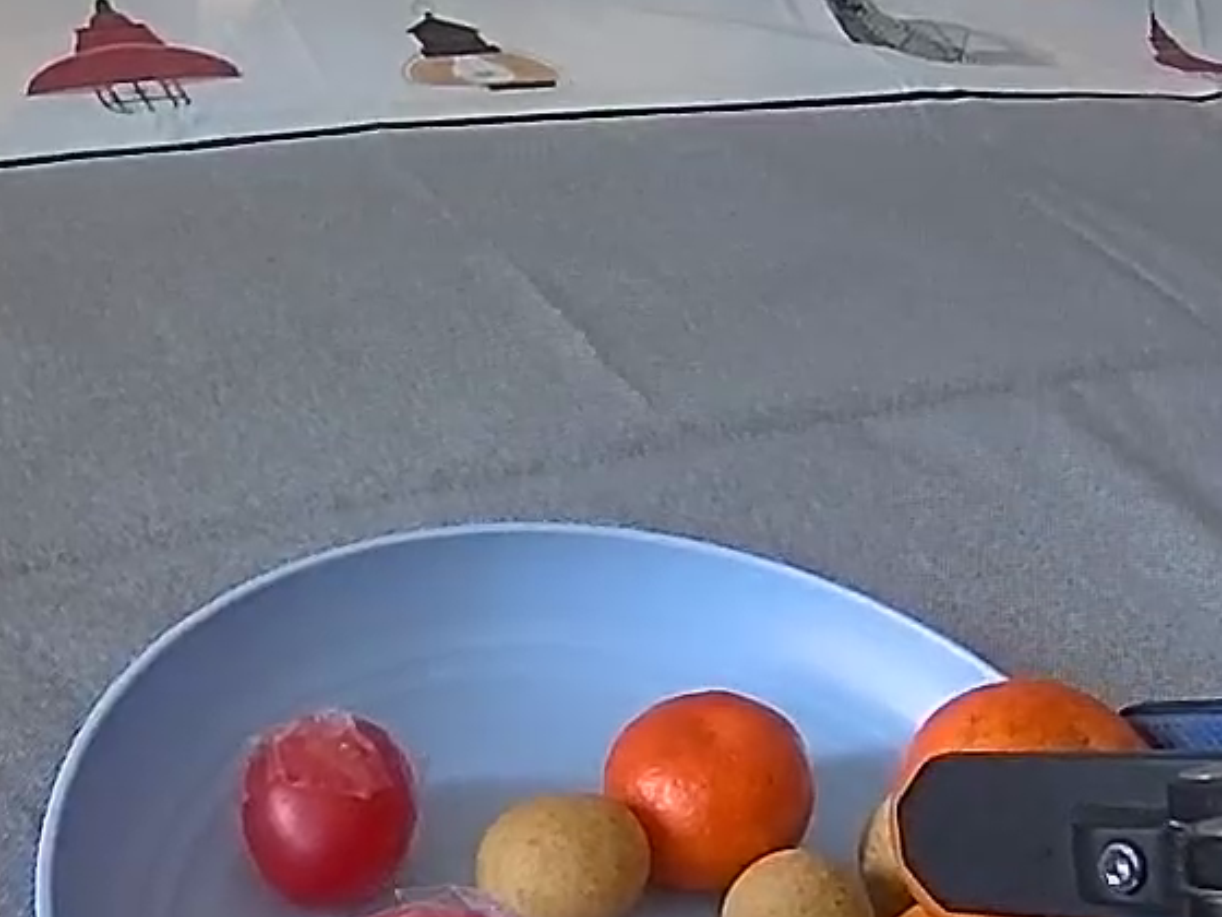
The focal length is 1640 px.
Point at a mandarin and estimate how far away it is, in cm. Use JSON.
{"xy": [710, 789], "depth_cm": 27.8}
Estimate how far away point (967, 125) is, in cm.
66.9
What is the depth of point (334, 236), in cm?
49.2
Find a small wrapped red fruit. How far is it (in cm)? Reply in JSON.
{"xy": [328, 806], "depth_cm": 26.8}
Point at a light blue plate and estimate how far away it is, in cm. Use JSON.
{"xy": [502, 621], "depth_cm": 33.1}
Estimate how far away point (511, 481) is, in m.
0.399
